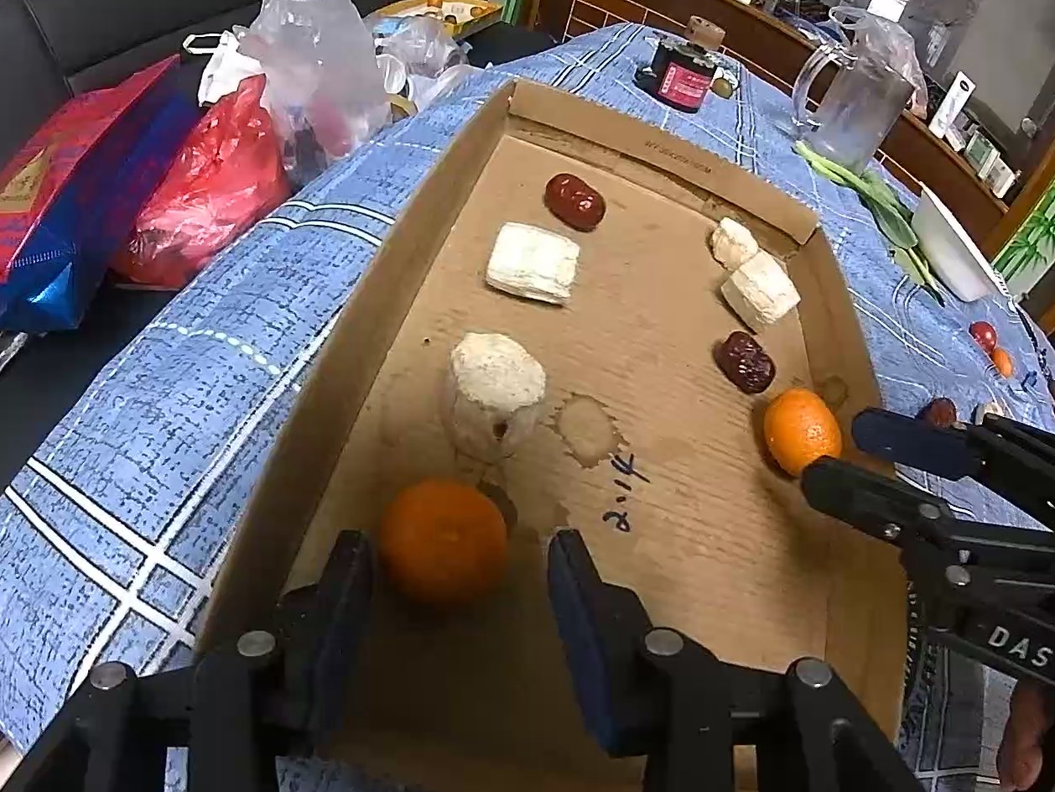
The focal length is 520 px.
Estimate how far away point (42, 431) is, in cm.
45.3
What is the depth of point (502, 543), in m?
0.13
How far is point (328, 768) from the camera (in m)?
0.10
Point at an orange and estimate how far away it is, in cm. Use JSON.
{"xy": [443, 540], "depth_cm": 11.9}
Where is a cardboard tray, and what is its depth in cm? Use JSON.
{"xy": [380, 297], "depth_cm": 15.5}
